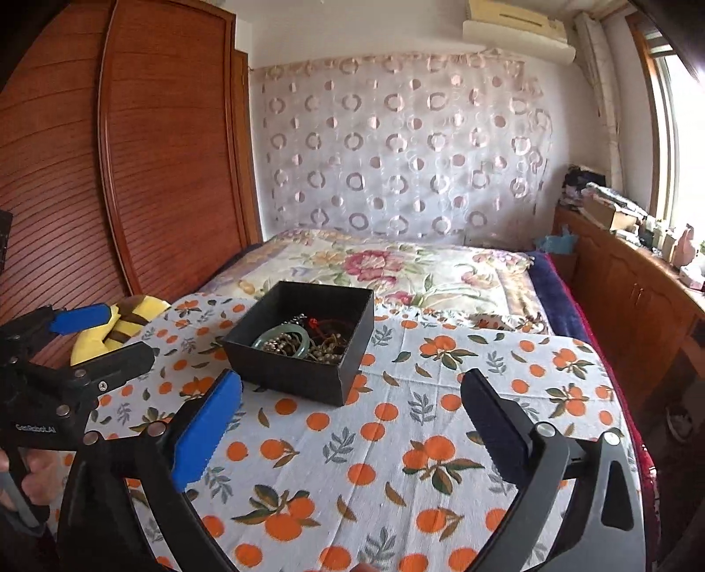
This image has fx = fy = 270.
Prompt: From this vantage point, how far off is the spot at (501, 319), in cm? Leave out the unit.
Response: 69.4

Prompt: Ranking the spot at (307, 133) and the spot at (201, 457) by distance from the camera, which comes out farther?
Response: spot at (307, 133)

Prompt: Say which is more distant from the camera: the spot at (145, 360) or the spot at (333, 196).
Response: spot at (333, 196)

